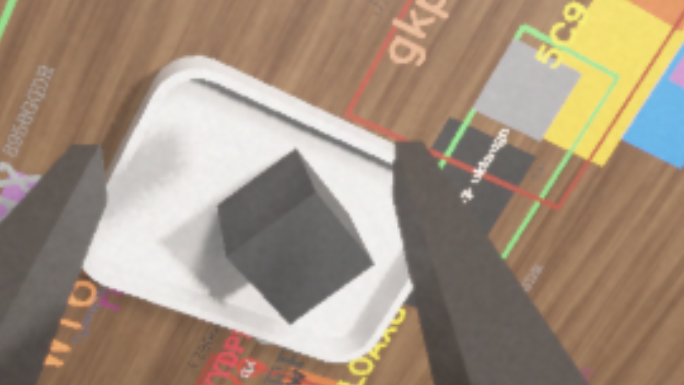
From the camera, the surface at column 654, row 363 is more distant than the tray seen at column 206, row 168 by 0.097 m.
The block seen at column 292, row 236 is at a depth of 0.235 m.
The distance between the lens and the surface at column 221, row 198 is 0.261 m.
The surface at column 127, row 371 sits 0.288 m from the camera.
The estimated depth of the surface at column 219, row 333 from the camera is 0.290 m.
